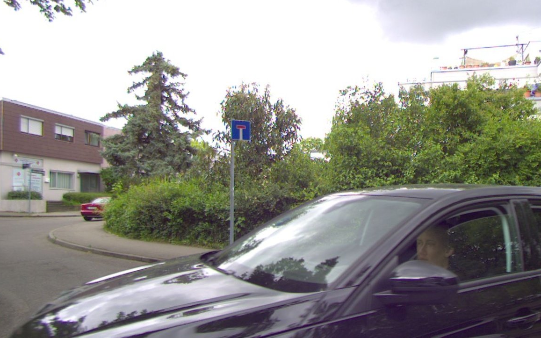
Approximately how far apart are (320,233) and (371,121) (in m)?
8.74

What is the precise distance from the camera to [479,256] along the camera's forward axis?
2.77 meters

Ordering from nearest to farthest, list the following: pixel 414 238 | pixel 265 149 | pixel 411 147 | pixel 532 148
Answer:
pixel 414 238
pixel 532 148
pixel 411 147
pixel 265 149

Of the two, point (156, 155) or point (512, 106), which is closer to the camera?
point (512, 106)

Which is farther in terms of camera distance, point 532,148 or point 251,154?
point 251,154

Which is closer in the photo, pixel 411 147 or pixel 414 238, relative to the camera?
pixel 414 238

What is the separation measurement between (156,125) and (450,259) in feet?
70.1

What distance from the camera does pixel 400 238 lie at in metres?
3.73

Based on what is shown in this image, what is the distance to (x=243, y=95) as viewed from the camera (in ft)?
47.4

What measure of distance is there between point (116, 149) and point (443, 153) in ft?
47.2

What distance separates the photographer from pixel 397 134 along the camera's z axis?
10693mm

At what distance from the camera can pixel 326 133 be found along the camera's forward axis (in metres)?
11.0

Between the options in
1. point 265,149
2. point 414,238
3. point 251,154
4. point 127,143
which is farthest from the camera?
point 127,143

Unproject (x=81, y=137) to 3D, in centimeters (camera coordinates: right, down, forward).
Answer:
(-1586, -248, 4145)

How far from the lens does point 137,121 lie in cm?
2240

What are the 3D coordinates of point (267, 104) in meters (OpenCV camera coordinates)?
(-0.03, -1.85, 13.98)

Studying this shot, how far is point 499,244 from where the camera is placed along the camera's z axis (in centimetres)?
272

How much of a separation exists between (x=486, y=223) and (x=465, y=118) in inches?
379

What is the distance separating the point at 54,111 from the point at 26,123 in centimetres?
257

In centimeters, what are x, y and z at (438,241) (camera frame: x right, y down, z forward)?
(82, 34, 215)

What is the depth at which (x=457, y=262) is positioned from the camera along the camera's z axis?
327cm

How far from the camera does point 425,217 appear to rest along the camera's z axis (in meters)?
3.62

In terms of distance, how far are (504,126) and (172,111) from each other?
1729 centimetres
